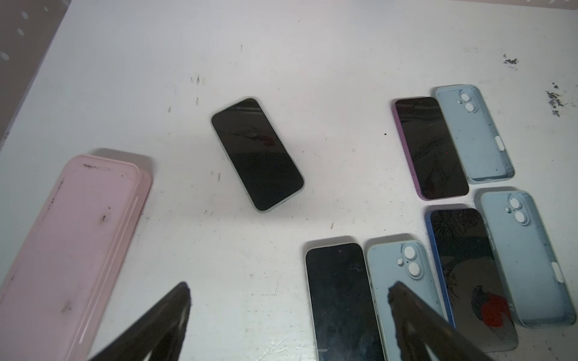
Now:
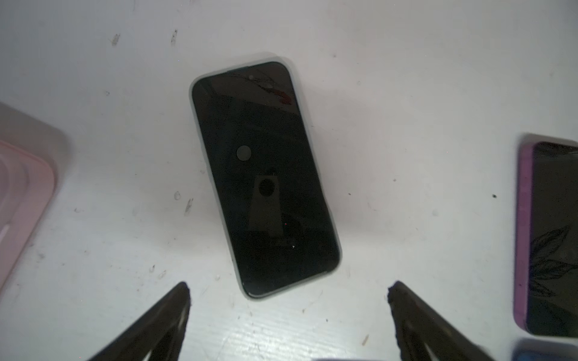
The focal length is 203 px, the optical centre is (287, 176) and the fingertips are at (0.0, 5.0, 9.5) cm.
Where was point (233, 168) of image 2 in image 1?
[238, 149]
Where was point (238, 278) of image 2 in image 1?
[252, 203]
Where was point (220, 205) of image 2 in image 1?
[236, 171]
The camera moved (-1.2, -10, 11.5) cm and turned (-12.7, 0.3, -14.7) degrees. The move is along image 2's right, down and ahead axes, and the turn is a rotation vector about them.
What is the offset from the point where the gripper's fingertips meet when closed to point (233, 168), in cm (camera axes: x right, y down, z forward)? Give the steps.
Same point in image 1: (238, 149)
Lens distortion: small
Without the rotation = (238, 149) rotated by (12.7, -0.3, 14.7) degrees = (249, 89)
Shift in y = 89 − 168 = -79 px
Pixels from centre = 89 − 176 = -87 px
Depth = (focal length × move down − pixels from centre × move ahead) / shift = (203 × (-10) − (-87) × 11.5) / (-79) = (-2030 − (-1000.5)) / (-79) = -1029.5 / (-79) = 13.0 cm
Right of the camera = (x − centre x) × depth / focal length = (233 − 287) × 13.0 / 203 = -3.5 cm
Down from the camera = (y − centre y) × depth / focal length = (168 − 176) × 13.0 / 203 = -0.5 cm
Offset = (right, down, depth) − fingertips = (-3.5, -0.5, 13.0) − (0.0, 5.0, 9.5) = (-3.5, -5.5, 3.5) cm
Would closing now pinch that exact spot? no
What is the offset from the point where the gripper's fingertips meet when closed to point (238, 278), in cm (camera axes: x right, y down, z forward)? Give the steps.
Same point in image 1: (252, 203)
Lens distortion: small
Without the rotation = (252, 203) rotated by (12.7, -0.3, 14.7) degrees = (251, 148)
Shift in y = 148 − 278 = -130 px
Pixels from centre = 148 − 176 = -28 px
Depth = (focal length × move down − pixels from centre × move ahead) / shift = (203 × (-10) − (-28) × 11.5) / (-130) = (-2030 − (-322)) / (-130) = -1708 / (-130) = 13.1 cm
Right of the camera ≈ -3.2 cm
Down from the camera ≈ 6.2 cm
Offset = (right, down, depth) − fingertips = (-3.2, 6.2, 13.1) − (0.0, 5.0, 9.5) = (-3.2, 1.2, 3.6) cm
Would closing now pinch that exact spot? no
